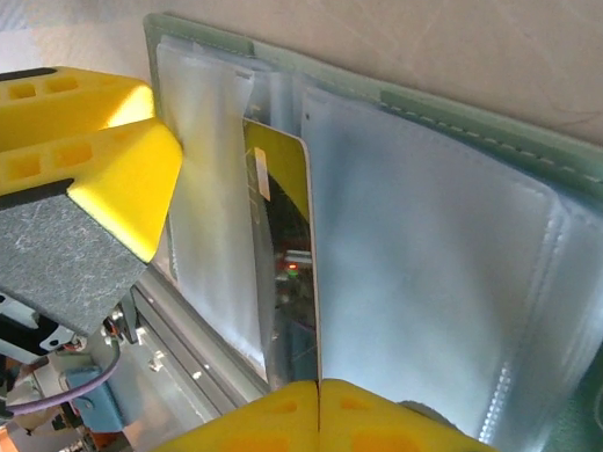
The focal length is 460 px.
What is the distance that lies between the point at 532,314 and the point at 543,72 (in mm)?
37

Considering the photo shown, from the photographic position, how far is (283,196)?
0.105 meters

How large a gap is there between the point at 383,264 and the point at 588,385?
0.136 feet

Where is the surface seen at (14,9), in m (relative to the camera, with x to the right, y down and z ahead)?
(-0.182, -0.137, 0.293)

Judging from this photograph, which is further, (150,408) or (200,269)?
(150,408)

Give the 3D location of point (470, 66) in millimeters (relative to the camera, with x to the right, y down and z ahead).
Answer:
(27, -25, 72)

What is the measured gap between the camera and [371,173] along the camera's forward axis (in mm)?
90

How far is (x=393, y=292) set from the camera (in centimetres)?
9.5

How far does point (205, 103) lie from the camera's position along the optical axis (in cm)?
12.7

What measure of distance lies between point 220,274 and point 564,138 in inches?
4.38

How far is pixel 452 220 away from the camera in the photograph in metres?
0.078

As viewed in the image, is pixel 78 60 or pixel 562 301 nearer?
pixel 562 301

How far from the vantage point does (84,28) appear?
8.08 inches

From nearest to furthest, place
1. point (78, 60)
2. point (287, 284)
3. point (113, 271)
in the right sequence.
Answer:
point (287, 284), point (113, 271), point (78, 60)

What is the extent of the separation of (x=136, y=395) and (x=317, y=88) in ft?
1.653

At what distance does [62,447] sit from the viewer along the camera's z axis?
3.553 meters

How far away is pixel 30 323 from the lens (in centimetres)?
14.8

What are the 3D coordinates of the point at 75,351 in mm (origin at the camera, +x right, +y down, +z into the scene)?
(-380, 212, 767)

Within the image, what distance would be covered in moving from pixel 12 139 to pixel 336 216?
11.7 cm

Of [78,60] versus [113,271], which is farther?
[78,60]

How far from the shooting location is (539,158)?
0.222 feet

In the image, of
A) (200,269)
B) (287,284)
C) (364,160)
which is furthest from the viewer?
(200,269)
